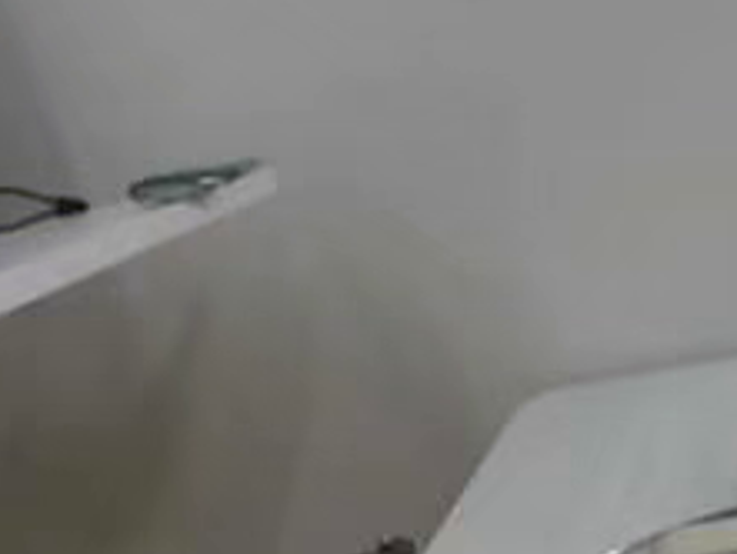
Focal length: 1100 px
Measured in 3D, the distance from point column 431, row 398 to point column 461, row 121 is 0.21 m.
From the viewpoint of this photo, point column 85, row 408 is 0.98 m away.
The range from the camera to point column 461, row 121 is 0.78 m.
